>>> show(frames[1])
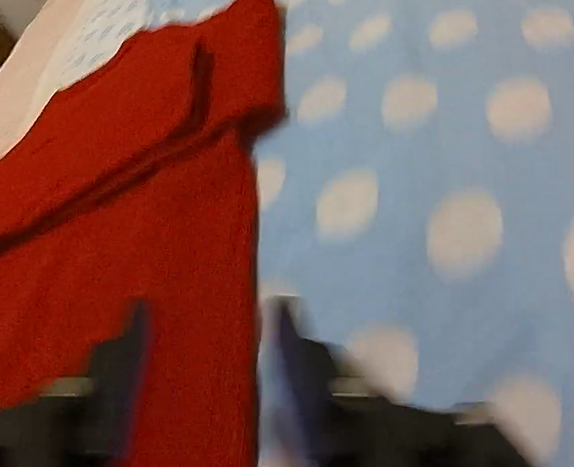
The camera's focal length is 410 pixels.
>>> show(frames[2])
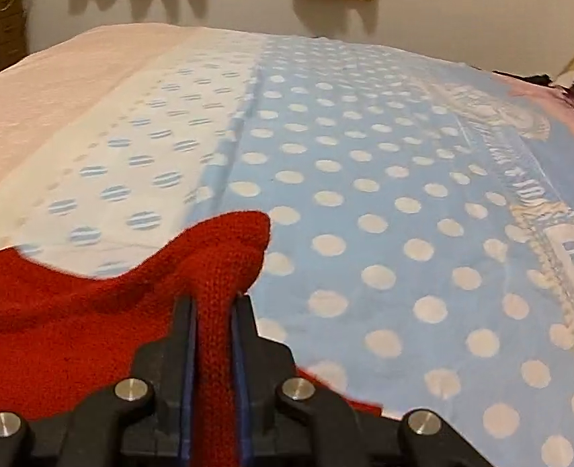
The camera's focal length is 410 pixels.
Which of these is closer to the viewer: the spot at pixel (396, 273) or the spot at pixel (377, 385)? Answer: The spot at pixel (377, 385).
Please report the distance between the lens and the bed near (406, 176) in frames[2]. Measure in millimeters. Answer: About 492 millimeters.
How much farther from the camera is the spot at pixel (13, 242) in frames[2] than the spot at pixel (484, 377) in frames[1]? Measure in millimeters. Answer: 193 millimeters.
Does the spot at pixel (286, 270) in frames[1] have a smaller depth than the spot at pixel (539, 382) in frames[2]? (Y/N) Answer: Y.
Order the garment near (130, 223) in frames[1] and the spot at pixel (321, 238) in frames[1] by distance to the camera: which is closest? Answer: The spot at pixel (321, 238) in frames[1].
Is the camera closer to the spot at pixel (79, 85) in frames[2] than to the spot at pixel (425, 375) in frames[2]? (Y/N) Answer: N.
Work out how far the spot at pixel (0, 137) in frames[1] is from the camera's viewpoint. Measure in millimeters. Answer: About 483 millimeters.
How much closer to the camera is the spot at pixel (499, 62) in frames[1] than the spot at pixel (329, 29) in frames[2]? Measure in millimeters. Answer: 1726 millimeters.
